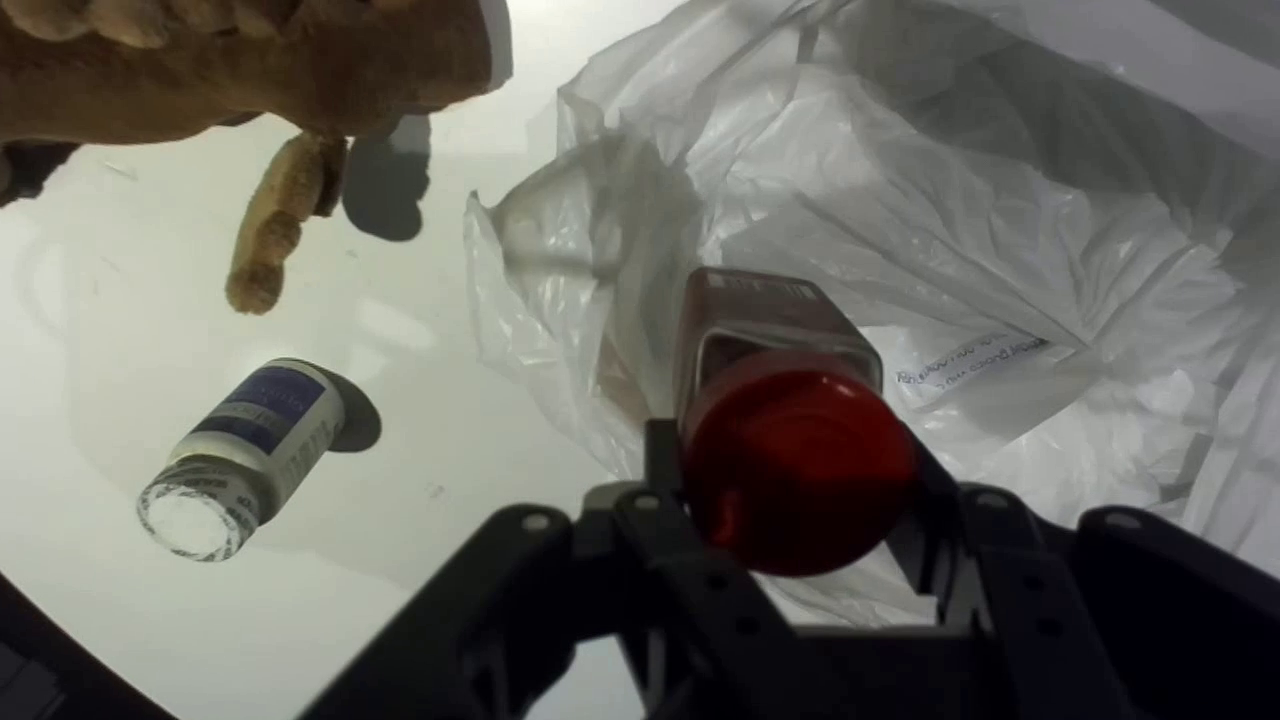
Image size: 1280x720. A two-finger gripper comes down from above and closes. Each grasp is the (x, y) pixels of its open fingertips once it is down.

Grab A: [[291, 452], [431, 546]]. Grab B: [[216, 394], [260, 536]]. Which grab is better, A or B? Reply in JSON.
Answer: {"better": "B", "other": "finger_hits_object"}

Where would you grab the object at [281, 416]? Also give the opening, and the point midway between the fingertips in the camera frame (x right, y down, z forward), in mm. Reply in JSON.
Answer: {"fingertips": [[162, 417], [309, 517]], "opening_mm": 68, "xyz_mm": [-163, 42, 296]}

